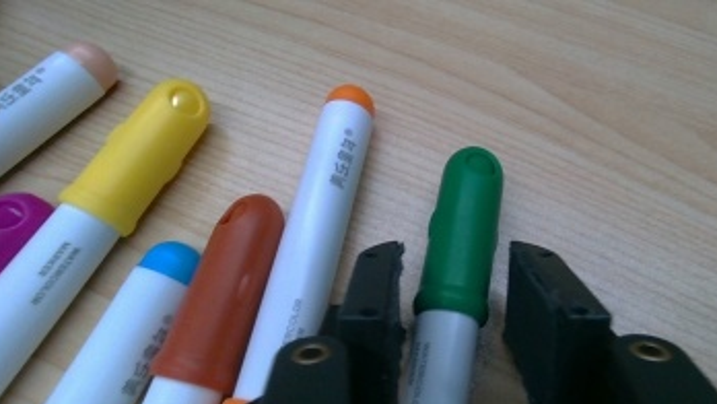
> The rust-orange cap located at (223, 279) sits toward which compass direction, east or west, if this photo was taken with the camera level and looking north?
west
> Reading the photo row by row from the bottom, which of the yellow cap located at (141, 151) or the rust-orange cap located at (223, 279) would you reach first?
the rust-orange cap
